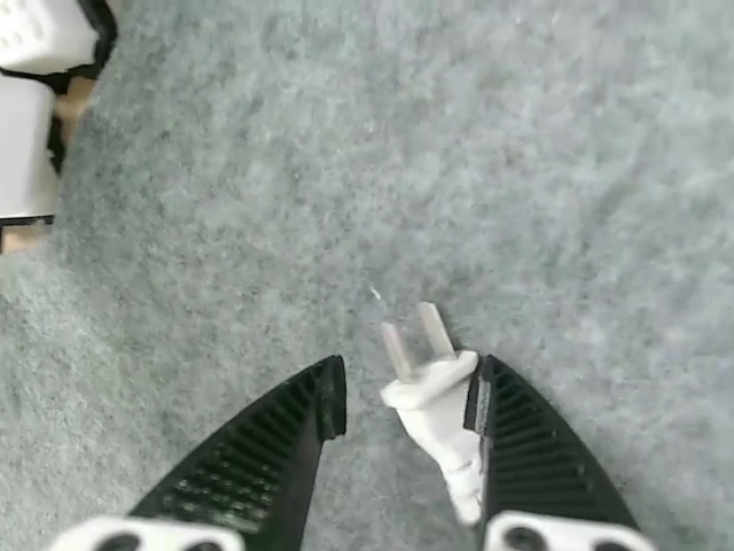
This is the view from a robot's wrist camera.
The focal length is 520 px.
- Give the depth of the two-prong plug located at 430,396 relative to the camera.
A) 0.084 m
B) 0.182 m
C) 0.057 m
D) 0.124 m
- D
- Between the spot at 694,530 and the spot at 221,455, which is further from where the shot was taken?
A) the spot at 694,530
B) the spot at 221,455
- A
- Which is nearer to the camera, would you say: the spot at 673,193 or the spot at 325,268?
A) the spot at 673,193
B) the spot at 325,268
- A
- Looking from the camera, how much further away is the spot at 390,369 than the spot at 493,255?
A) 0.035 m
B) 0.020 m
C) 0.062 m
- B
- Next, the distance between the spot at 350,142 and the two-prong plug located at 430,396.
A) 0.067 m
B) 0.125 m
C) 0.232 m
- A
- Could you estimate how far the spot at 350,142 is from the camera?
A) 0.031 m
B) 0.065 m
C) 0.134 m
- C
